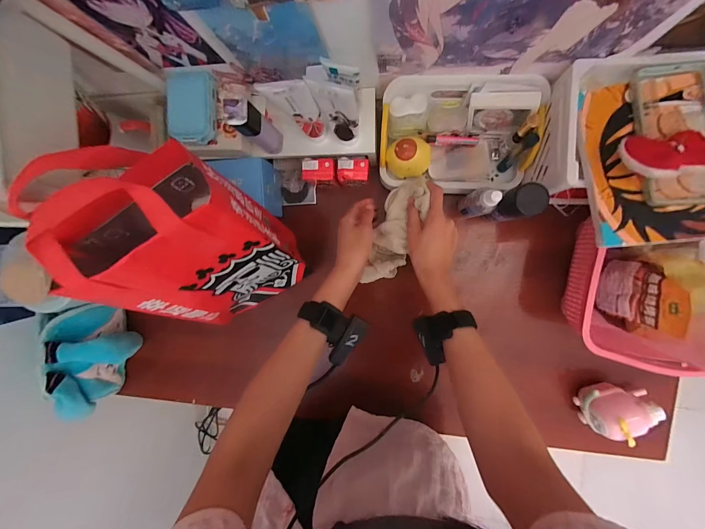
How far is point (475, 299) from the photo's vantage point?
0.54 meters

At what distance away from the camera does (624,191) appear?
355 millimetres

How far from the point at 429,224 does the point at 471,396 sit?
227 millimetres

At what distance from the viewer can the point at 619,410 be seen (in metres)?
0.46

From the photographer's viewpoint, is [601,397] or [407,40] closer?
[407,40]

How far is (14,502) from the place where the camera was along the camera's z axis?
565 millimetres

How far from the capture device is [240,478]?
27.3 cm

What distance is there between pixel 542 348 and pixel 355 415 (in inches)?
17.13

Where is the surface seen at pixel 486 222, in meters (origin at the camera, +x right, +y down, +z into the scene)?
(0.232, -0.073, 0.519)

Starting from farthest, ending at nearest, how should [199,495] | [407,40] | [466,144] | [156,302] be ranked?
[466,144] > [156,302] > [407,40] > [199,495]

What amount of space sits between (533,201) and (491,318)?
0.24 meters

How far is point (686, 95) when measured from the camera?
357mm

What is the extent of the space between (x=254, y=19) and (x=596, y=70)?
0.40 metres

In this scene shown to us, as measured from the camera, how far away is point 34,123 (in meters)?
0.29

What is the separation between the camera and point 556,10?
0.29 m

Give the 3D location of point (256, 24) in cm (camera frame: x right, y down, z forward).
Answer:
(-10.2, -25.4, 31.7)

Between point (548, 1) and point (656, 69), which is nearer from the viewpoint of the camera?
point (548, 1)

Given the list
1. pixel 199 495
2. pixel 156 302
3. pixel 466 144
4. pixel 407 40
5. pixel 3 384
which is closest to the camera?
pixel 199 495

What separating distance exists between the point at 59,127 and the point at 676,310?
731 millimetres

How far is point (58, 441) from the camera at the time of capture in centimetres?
63.7

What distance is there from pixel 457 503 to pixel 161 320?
2.073ft

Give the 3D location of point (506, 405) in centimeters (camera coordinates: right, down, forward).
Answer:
(17.2, 15.7, 33.4)

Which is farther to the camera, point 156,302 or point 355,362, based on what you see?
point 355,362
